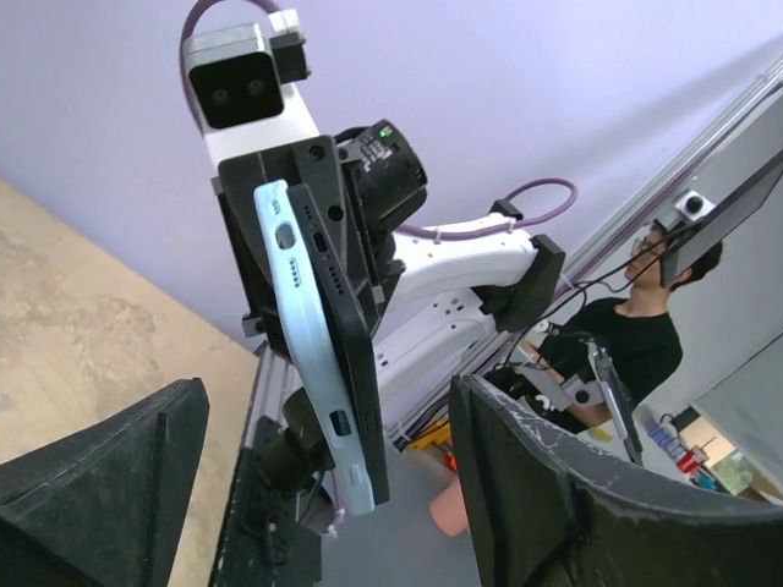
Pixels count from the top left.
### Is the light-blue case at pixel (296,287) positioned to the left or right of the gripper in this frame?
Going by the photo, left.

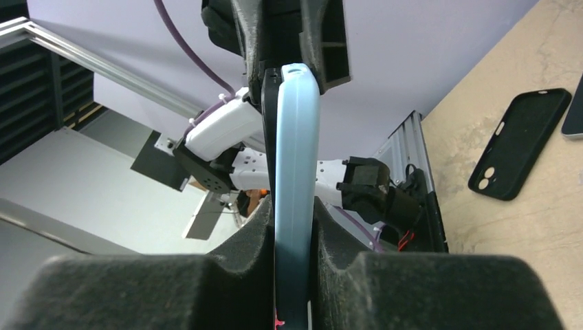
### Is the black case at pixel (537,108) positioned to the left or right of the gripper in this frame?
Going by the photo, right.

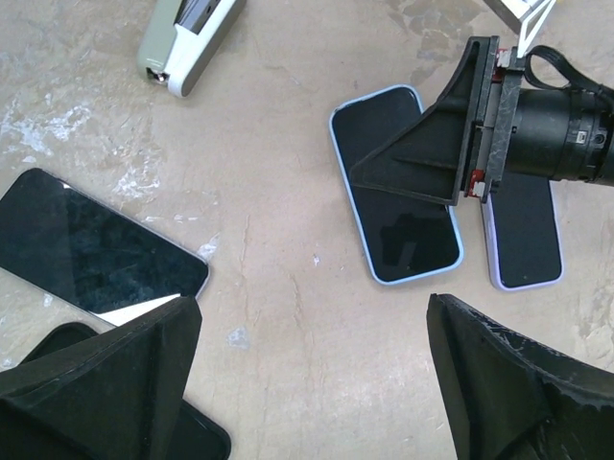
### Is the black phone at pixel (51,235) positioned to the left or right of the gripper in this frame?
Going by the photo, left.

